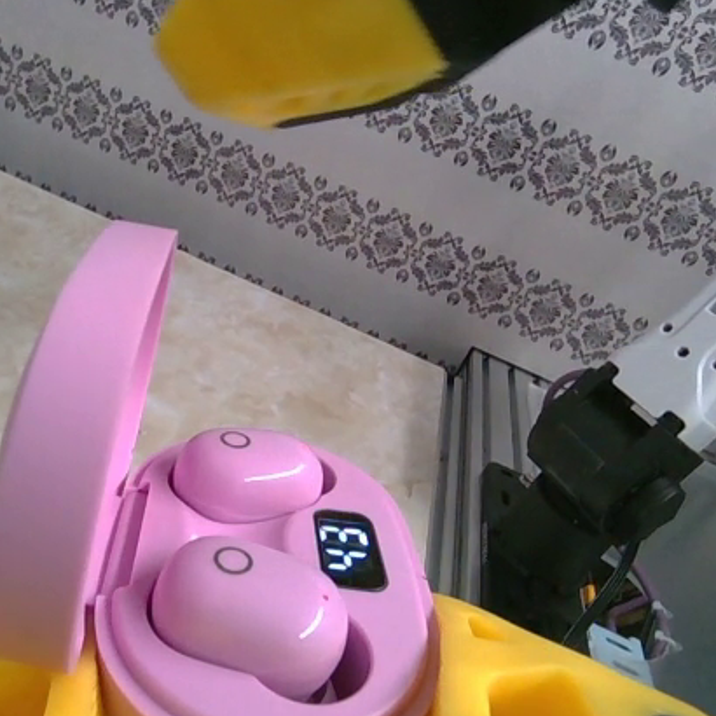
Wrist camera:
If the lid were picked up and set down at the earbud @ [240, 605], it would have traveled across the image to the right.
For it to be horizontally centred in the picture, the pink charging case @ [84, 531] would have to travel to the right.
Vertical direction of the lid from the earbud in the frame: up
